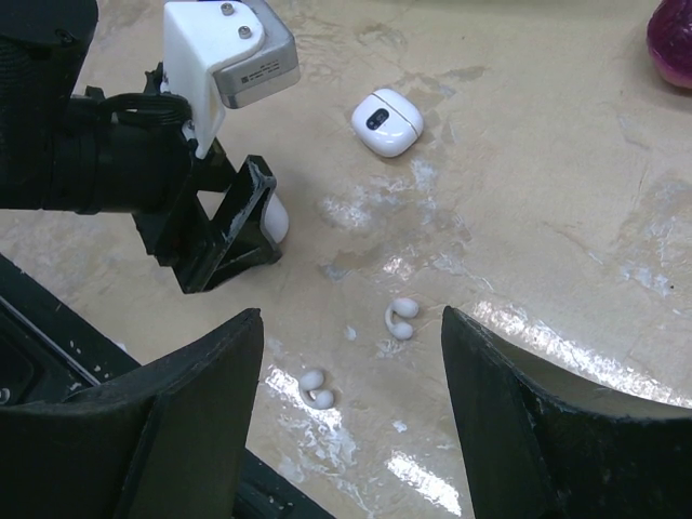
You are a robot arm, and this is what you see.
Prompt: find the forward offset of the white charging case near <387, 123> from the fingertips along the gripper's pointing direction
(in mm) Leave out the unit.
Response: 200

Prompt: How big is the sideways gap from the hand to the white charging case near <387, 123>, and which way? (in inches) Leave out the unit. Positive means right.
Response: +1

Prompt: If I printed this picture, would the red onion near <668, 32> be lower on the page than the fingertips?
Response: no

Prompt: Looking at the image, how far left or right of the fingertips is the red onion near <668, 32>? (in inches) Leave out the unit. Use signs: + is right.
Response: +8

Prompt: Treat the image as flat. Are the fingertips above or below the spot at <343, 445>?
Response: above

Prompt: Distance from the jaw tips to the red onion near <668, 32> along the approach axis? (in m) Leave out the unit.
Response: 0.19

